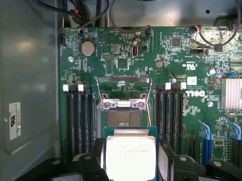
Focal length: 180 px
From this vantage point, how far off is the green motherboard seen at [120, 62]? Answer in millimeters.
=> 255 mm.
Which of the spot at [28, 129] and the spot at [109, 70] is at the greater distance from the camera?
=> The spot at [109, 70].
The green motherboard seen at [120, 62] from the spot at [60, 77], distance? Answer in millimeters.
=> 86 mm.
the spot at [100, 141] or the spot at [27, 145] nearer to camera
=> The spot at [100, 141].
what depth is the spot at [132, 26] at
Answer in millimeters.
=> 265 mm.
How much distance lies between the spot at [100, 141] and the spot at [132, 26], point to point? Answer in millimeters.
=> 187 mm.
